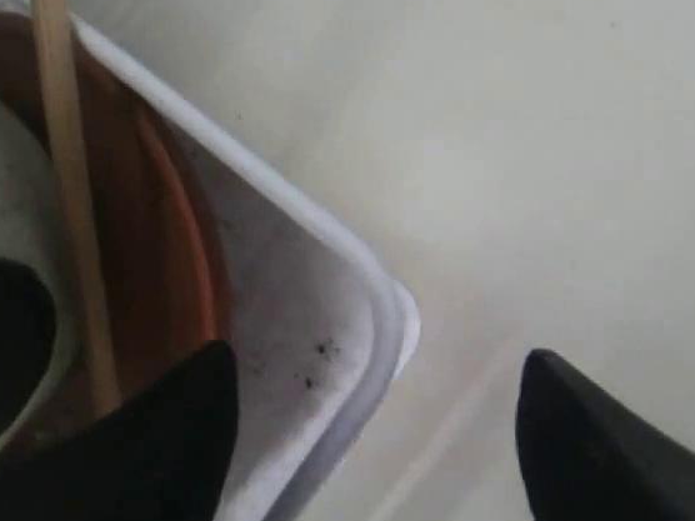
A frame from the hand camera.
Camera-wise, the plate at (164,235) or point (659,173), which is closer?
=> plate at (164,235)
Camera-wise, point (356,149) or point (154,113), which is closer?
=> point (154,113)
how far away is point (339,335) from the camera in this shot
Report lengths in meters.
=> 0.195
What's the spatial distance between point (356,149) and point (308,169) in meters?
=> 0.018
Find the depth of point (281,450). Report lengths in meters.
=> 0.198
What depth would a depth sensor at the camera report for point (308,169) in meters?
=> 0.213
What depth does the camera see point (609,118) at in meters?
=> 0.187
